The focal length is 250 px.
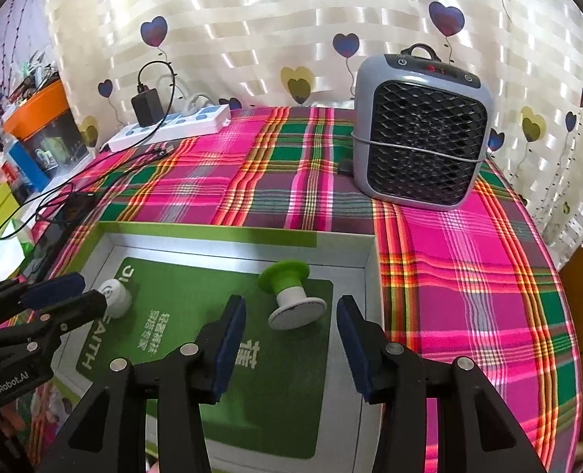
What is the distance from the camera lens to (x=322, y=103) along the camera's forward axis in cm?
39.5

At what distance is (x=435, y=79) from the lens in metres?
0.124

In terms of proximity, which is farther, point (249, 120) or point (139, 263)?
point (249, 120)

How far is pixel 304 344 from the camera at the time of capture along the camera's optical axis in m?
0.139

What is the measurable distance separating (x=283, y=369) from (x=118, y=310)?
0.129 meters

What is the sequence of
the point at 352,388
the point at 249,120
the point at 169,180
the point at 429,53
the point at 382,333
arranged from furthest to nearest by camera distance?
the point at 249,120, the point at 169,180, the point at 429,53, the point at 352,388, the point at 382,333

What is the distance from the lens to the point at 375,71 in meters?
0.140

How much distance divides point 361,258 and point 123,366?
0.147 meters

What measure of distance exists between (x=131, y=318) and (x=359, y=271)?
0.173 m

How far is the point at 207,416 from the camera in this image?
109mm

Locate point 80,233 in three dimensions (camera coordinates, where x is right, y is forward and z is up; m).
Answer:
(-0.262, 0.225, 0.005)

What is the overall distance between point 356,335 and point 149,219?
9.00 inches

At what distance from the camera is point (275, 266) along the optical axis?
139mm

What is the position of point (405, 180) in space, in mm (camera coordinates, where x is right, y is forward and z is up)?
(94, 185, 46)

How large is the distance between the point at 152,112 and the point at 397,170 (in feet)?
1.348

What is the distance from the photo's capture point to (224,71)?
14.25 inches

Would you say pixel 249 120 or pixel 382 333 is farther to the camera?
pixel 249 120

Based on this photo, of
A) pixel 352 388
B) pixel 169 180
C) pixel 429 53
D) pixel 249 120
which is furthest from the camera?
pixel 249 120

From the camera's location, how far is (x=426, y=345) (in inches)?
5.06

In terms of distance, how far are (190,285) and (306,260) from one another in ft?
0.287

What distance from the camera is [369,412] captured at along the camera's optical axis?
0.105 m

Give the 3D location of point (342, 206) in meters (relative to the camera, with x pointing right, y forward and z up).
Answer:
(0.045, 0.215, 0.027)

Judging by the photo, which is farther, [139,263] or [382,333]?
[139,263]
